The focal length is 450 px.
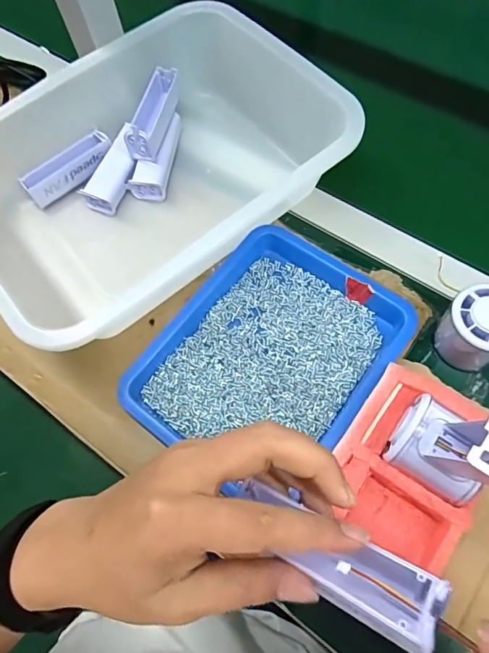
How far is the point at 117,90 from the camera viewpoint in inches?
19.15

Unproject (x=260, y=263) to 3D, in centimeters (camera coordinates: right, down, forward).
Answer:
(1.5, -6.2, 44.4)

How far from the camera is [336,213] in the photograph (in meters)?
0.478

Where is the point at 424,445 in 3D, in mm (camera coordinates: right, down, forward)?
(120, 79, 301)

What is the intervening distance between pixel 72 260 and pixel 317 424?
30.8cm

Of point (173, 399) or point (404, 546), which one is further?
point (173, 399)

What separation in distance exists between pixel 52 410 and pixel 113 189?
0.229 metres

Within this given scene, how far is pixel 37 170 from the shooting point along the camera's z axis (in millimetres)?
471

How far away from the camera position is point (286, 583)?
0.201m

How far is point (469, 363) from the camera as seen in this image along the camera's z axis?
1.267ft

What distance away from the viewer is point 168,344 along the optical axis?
0.404 m

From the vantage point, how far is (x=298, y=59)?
43.9 cm

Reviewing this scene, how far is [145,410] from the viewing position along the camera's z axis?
0.386 metres

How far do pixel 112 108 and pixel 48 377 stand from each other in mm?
296

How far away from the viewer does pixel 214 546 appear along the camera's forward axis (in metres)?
0.185

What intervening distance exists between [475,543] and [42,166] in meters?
0.520

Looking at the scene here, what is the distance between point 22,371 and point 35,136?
0.784ft

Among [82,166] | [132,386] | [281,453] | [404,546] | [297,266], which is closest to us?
[281,453]

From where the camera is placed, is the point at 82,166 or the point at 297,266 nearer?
the point at 297,266

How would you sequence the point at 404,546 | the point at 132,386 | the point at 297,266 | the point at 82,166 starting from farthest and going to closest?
the point at 82,166, the point at 297,266, the point at 132,386, the point at 404,546

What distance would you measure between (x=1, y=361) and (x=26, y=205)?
0.579 ft

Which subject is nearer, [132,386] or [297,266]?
[132,386]

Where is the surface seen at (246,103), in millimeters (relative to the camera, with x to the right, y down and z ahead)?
(2, -239, 488)
